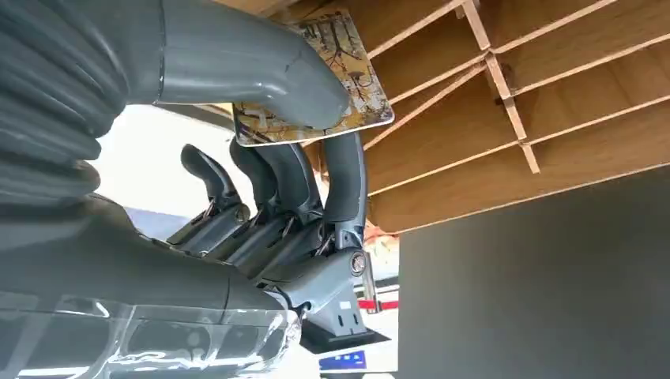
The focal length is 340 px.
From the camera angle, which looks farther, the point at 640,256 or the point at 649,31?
the point at 640,256

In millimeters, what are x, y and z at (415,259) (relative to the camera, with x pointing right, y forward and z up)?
(68, 289, -57)

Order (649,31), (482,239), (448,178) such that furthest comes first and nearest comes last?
(482,239) → (448,178) → (649,31)

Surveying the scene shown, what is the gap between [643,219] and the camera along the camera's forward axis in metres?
0.212

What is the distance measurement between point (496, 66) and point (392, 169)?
7.3cm

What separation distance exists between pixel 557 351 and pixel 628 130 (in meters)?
0.130

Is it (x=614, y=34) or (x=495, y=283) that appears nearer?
(x=614, y=34)

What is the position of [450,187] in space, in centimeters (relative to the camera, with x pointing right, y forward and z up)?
(6.5, 19.3, 0.3)

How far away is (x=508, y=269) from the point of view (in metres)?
0.242

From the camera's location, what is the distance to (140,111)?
0.792 feet

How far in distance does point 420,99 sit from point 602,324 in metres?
0.170

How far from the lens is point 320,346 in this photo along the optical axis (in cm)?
134.0

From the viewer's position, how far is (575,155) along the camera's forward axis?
0.165 m

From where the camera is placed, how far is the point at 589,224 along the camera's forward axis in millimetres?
228

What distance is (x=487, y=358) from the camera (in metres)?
0.218

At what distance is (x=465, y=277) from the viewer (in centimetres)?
25.5

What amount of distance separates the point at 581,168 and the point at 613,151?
0.050 feet
